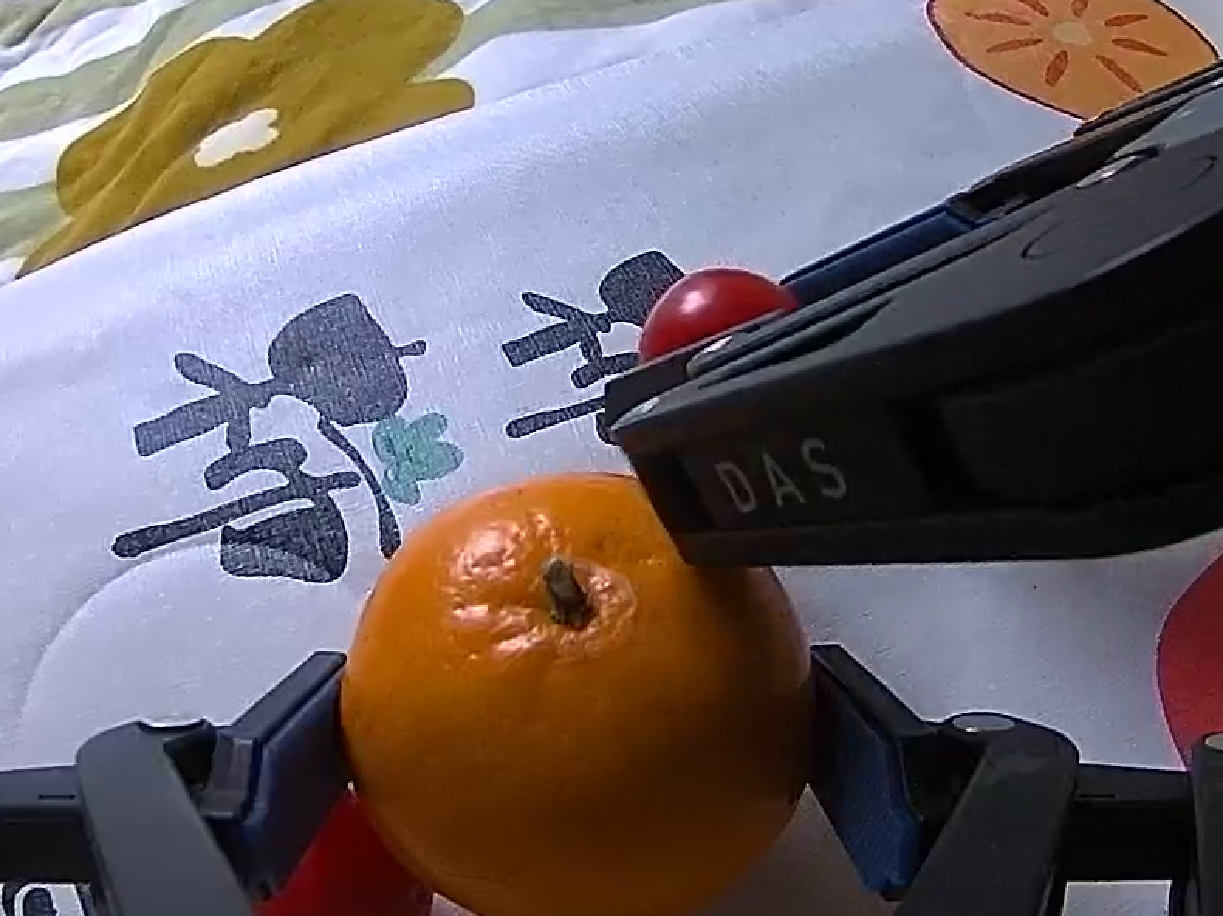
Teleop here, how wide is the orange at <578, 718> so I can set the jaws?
5.4cm
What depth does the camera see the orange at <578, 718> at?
11.5cm
